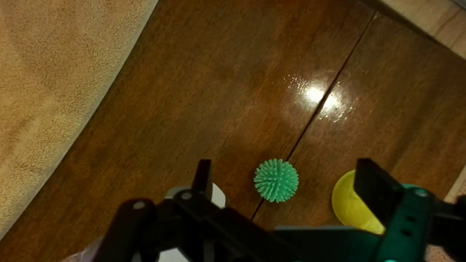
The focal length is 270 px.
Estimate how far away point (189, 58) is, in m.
0.270
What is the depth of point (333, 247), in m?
0.087
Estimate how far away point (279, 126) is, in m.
0.259
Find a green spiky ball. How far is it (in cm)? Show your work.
Location: (275, 179)
Edges: (253, 180), (298, 180)
Size in the image = 298 - 253 = 45 px
Physical size ~ 3.8 cm
Distance from the camera = focal length * physical size / size in the image = 270 * 3.8 / 45 = 22.8 cm
